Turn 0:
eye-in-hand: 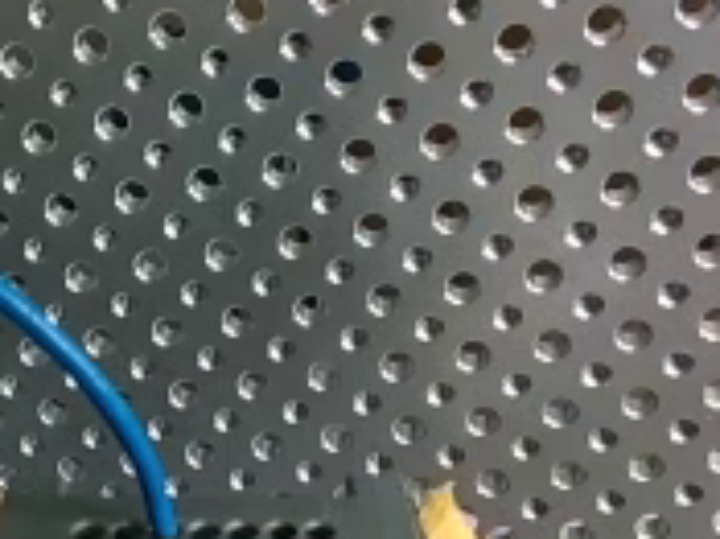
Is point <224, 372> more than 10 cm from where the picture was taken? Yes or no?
Yes.
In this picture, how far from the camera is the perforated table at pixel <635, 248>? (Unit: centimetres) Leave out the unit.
32.5
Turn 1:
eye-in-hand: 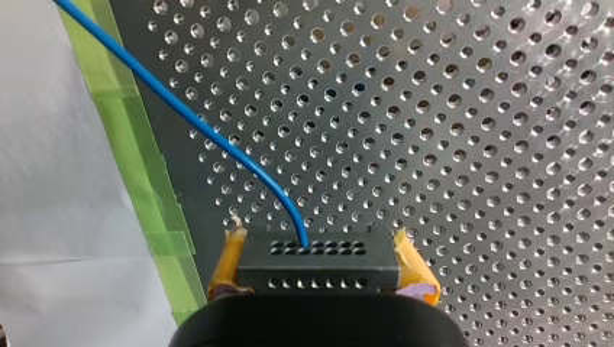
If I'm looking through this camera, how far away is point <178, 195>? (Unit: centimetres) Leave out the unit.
36.4
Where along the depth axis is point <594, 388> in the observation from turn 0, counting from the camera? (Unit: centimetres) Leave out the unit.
34.0
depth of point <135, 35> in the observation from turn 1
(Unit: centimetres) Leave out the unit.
30.6
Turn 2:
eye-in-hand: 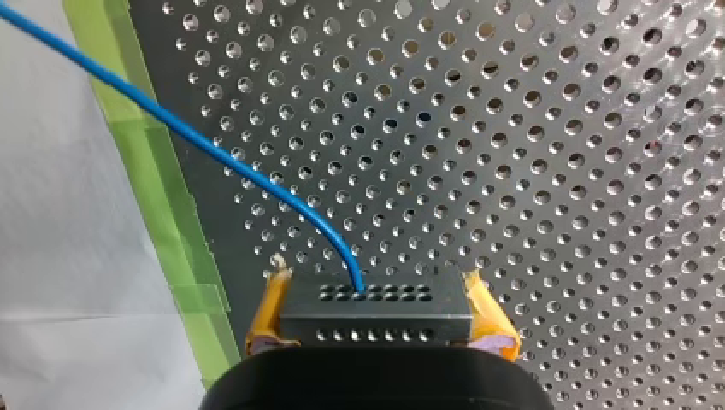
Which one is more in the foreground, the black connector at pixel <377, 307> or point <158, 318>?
black connector at pixel <377, 307>
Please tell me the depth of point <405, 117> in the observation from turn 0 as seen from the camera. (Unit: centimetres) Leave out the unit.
31.2
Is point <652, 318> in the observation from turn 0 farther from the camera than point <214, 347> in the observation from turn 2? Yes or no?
No.
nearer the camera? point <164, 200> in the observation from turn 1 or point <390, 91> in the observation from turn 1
point <390, 91> in the observation from turn 1
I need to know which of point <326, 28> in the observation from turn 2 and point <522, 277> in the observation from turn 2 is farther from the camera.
point <522, 277> in the observation from turn 2
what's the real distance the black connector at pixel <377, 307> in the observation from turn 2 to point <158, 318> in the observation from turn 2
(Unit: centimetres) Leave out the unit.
34.6
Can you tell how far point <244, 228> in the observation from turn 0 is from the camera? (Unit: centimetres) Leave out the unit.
32.5
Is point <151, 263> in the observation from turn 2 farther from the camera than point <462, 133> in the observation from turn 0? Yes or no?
Yes.
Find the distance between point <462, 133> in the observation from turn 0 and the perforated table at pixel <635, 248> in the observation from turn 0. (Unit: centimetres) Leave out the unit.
5.3
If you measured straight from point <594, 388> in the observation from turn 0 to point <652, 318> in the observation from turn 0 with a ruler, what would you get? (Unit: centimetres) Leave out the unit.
2.4
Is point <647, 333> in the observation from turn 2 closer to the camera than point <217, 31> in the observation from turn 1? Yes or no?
No.
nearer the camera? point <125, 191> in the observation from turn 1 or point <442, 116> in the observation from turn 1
point <442, 116> in the observation from turn 1
